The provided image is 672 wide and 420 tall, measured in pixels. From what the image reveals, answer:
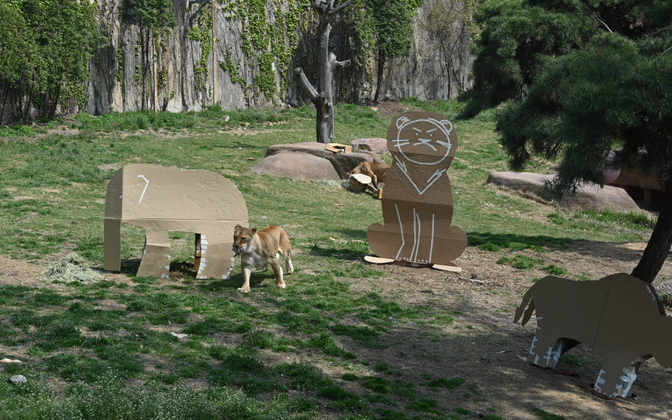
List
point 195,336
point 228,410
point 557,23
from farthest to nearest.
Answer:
point 557,23 > point 195,336 > point 228,410

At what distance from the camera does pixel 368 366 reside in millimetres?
6235

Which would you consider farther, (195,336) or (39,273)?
(39,273)

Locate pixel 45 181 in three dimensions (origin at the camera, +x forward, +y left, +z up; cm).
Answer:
(1360, 608, 59)

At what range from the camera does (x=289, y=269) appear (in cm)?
910

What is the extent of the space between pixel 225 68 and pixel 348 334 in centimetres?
1882

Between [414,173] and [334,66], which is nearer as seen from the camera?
[414,173]

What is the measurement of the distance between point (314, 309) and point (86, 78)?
14.8 meters

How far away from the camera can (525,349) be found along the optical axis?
23.7 feet

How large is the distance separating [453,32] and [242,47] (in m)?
11.1

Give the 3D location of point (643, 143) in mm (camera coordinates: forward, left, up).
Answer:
(6128, -2897, 627)

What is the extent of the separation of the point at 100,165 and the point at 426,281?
30.8ft

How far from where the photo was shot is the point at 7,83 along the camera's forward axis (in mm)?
18464

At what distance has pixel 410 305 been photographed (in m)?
8.35

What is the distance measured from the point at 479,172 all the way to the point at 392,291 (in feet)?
39.4

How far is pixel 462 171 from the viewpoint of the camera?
20.1m

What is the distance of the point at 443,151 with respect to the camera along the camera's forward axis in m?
10.2

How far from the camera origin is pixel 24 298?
23.2 ft

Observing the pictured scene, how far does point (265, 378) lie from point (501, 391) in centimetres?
218

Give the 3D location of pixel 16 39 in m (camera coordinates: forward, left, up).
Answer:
(17.10, 8.40, 4.47)

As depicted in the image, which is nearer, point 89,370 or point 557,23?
point 89,370

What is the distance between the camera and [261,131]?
22.5 metres

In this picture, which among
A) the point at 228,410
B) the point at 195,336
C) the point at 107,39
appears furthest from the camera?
the point at 107,39
